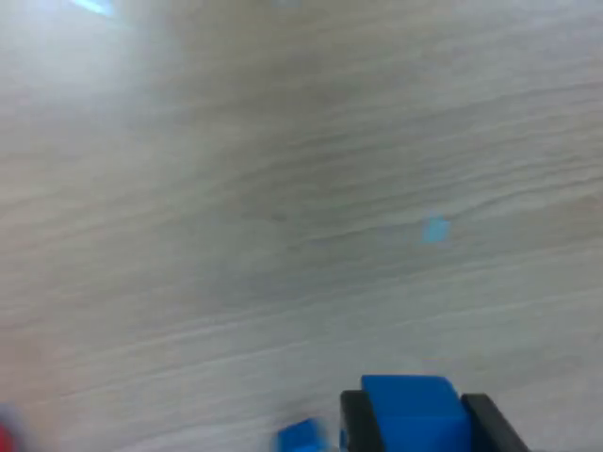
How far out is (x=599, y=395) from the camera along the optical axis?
35.3cm

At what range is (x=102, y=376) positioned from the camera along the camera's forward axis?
0.332m

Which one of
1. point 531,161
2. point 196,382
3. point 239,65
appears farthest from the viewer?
point 196,382

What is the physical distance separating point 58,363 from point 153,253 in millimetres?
85

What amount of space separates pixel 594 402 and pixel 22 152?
357 mm

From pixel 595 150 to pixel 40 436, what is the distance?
1.157 feet

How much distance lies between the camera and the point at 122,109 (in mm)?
294

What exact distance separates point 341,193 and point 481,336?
12.0 cm

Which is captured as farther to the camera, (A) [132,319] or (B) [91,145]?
(A) [132,319]

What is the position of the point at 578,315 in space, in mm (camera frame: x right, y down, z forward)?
(162, 51, 339)

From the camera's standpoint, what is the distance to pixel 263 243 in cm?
31.7

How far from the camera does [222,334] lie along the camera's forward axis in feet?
1.082

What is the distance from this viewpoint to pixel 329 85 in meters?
0.297

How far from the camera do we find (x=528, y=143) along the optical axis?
12.22 inches

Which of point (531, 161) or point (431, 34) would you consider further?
point (531, 161)

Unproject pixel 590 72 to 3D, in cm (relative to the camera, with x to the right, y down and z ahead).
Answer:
(15.0, -8.1, 30.2)

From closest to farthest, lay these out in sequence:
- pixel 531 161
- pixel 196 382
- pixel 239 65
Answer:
pixel 239 65 < pixel 531 161 < pixel 196 382

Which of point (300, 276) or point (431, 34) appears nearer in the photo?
point (431, 34)

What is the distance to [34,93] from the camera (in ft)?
0.952

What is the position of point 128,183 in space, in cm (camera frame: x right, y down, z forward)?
(-9.1, -2.4, 30.5)

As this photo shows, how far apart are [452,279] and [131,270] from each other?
180mm

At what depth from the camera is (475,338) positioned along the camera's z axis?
33.9 cm

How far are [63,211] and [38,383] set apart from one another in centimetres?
10.4
